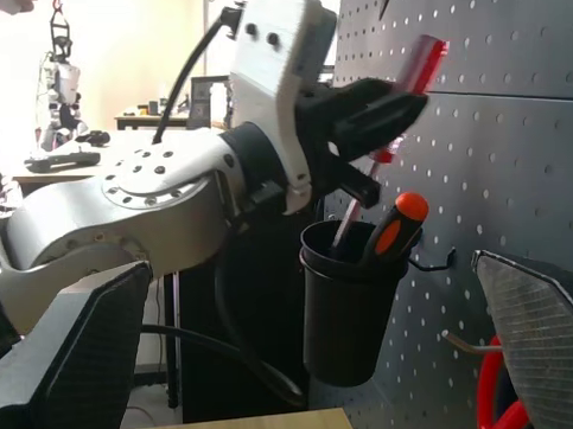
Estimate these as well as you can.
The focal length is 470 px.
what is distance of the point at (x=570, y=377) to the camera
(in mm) Somewhere near 75mm.
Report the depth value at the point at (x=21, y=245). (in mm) Roughly 205mm.
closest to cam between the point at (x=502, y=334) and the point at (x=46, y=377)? It looks like the point at (x=46, y=377) is nearer.
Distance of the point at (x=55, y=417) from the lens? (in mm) It's 62mm away.
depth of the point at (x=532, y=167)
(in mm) 272mm from the camera.
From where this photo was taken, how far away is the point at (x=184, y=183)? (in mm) Looks like 220mm.
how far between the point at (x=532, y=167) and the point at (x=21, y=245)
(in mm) Approximately 270mm.
